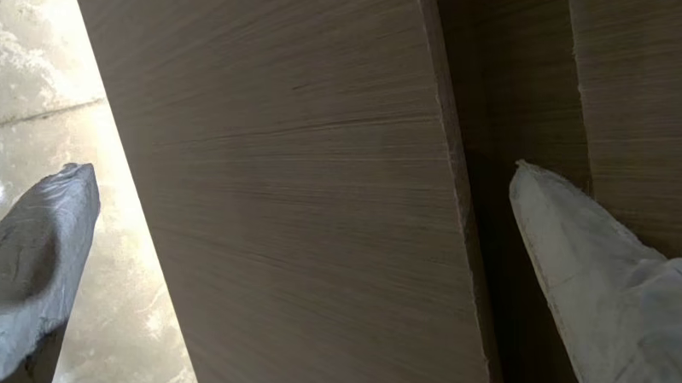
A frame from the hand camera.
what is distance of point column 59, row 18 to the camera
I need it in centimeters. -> 45.0 centimeters
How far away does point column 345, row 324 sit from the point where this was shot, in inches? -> 7.1 inches
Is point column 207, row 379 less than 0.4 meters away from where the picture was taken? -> Yes
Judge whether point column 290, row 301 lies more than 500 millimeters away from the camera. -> No
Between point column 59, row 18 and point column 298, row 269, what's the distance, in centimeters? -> 38.7 centimeters
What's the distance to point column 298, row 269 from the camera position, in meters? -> 0.192 meters
